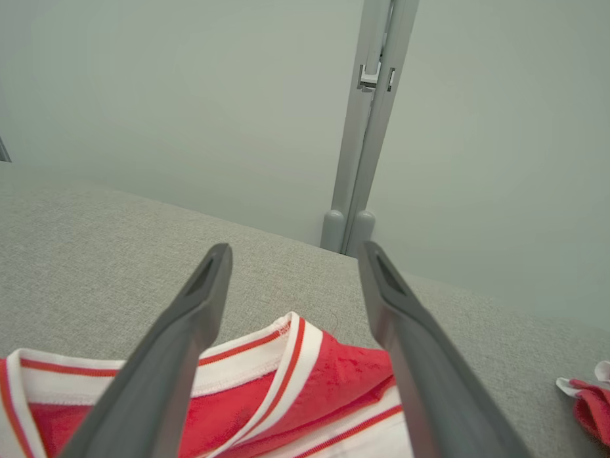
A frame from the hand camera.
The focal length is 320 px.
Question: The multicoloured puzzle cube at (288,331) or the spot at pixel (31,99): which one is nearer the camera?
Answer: Multicoloured puzzle cube not found

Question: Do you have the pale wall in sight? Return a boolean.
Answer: True

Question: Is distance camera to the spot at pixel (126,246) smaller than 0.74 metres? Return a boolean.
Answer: True

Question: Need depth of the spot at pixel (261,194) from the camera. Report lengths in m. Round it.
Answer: 0.65 metres

